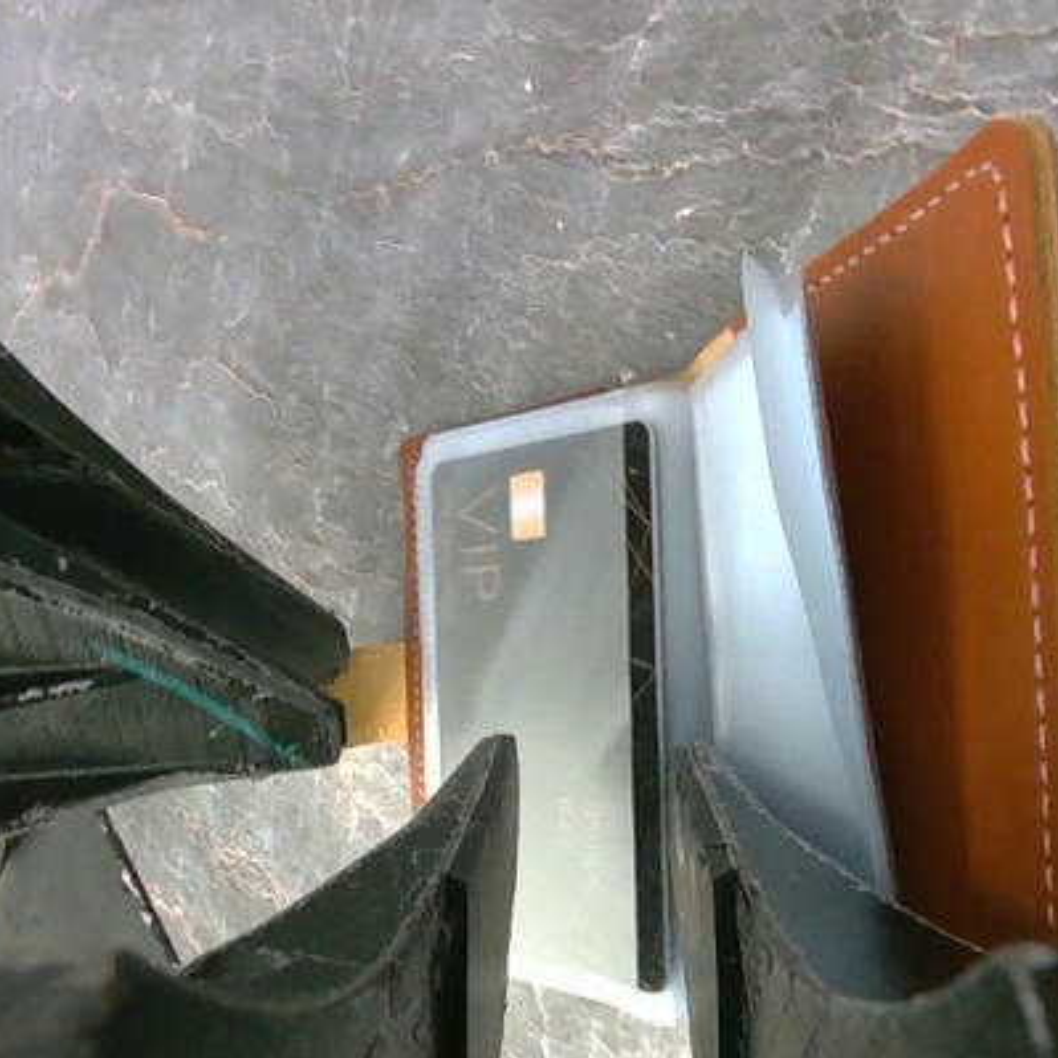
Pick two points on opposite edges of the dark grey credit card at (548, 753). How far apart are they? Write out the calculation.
True span ≈ 8.4 cm
Endpoints: (538, 441), (556, 964)
Span in pixels = √((556 - 538)² + (964 - 441)²) = 523 px
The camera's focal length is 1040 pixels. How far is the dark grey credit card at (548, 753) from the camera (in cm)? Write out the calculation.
Depth = focal length · true span / span in pixels = 1040 · 8.4 / 523 = 16.7 cm
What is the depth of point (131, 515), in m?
0.171
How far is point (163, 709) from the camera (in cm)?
16.3
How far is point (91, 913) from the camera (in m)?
0.345
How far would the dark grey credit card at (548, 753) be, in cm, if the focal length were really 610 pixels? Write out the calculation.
Depth = focal length · true span / span in pixels = 610 · 8.4 / 523 = 9.8 cm
